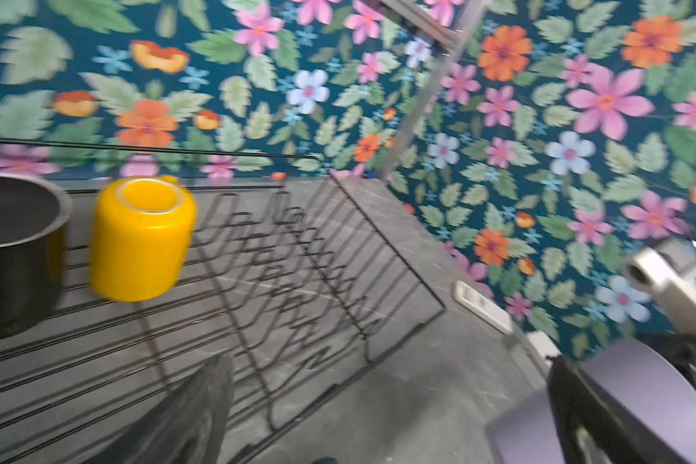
If you push the yellow mug toward the centre of the photo, on which side of it are you, right or left?
=> Left
From the camera's own point of view, is the yellow mug toward its right or left?
=> Left
